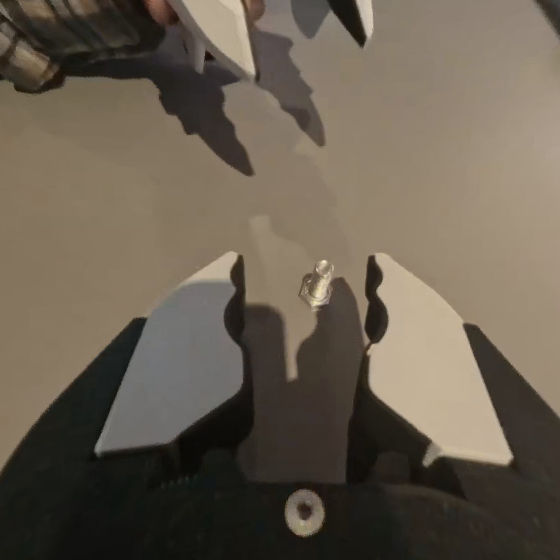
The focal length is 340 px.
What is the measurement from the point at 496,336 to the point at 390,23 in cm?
29.0

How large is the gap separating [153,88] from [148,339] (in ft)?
0.783

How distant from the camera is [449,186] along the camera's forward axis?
0.226m

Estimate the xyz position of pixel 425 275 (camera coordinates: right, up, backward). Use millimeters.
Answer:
(91, 3, -199)

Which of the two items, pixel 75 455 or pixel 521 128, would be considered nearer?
pixel 75 455

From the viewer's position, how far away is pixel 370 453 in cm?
16.0

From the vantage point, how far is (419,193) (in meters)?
0.223

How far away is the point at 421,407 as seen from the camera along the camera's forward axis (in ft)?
0.218

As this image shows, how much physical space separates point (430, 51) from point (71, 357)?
1.154 ft

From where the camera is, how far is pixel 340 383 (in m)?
0.175

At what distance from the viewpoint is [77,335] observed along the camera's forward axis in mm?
185

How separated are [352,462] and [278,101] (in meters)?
0.246

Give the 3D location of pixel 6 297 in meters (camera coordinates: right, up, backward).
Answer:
(-0.144, -0.010, -0.193)

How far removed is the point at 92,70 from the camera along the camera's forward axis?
26.3cm

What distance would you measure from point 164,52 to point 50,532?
314 millimetres

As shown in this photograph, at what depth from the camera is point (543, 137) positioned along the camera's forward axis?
245mm

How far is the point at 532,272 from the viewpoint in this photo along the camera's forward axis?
199mm

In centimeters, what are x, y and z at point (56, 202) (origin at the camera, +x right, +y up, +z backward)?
(-13.4, 4.7, -21.8)

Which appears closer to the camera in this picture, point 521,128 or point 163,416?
point 163,416

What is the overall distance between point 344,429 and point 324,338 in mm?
47
